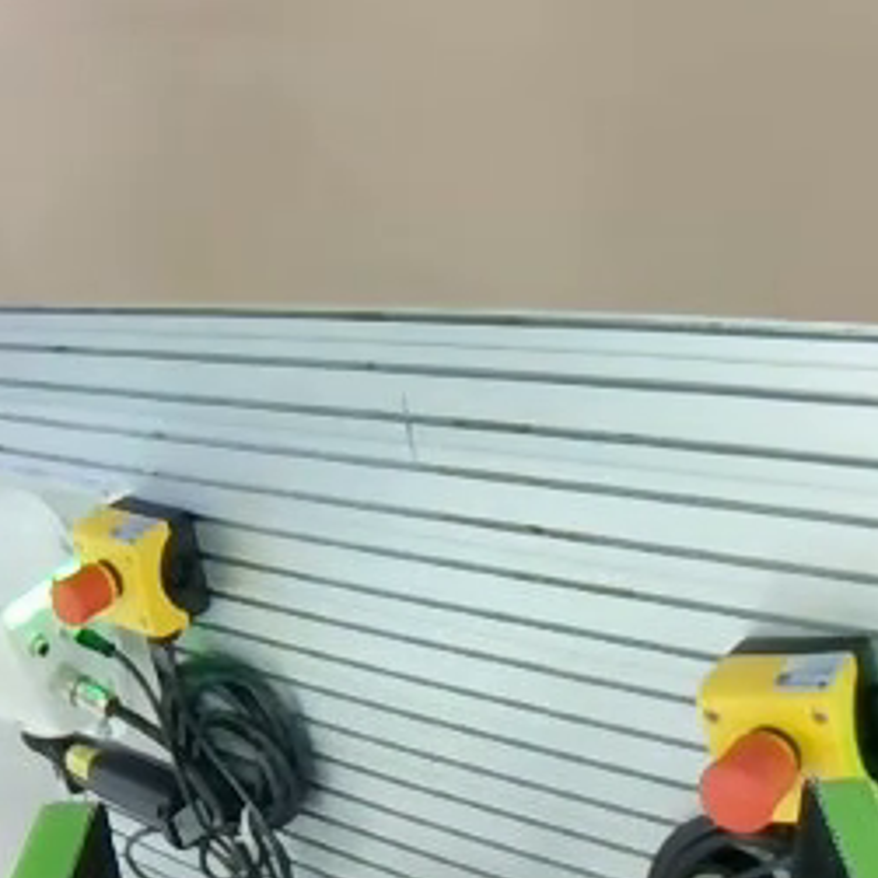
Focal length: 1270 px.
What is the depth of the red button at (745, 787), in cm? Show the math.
True size ≈ 4.9 cm
Endpoints: (714, 819), (788, 745)
Size in the image = √((788 - 714)² + (819 - 745)²) = 105 px
Distance from the camera = focal length · true size / size in the image = 1270 · 4.9 / 105 = 59.3 cm
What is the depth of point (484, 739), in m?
0.792
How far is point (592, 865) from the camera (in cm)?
77.9
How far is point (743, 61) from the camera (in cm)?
38.6
